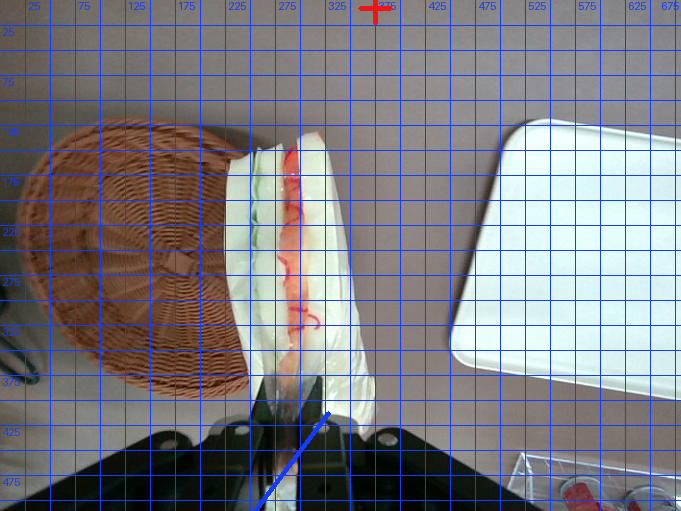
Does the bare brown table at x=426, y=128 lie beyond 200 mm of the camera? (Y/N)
Y
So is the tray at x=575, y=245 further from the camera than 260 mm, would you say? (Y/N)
Y
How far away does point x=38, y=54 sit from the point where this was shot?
approximately 383 mm
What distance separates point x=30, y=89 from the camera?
approximately 396 mm
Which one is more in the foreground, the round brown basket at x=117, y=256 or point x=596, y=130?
point x=596, y=130
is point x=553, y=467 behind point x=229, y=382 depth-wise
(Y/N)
Y
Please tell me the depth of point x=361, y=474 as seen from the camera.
approximately 106 mm
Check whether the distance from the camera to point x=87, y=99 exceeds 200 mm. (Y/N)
Y
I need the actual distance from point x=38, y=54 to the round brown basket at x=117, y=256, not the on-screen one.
approximately 200 mm
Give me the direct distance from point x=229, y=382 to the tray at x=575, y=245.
approximately 385 mm
